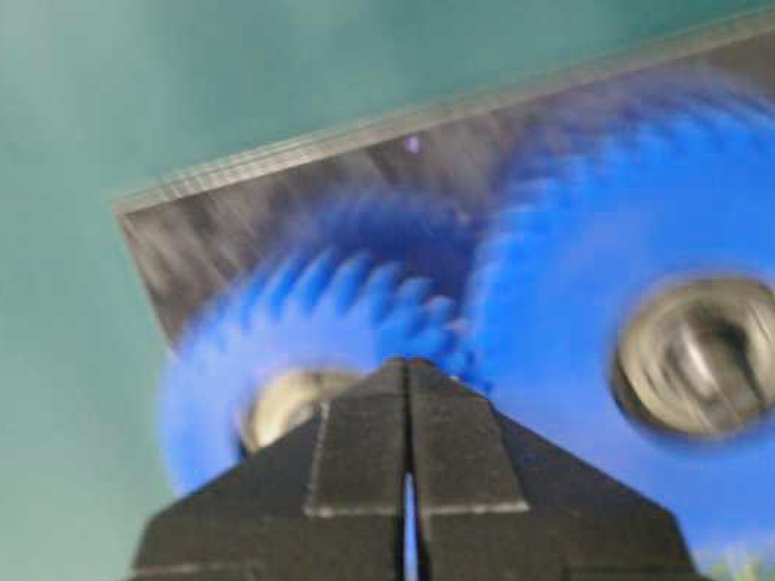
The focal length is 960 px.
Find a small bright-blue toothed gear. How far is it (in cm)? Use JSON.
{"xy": [322, 312], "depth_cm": 16.2}
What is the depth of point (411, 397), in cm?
13.4
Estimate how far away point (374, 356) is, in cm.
16.4
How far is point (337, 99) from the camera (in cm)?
20.5
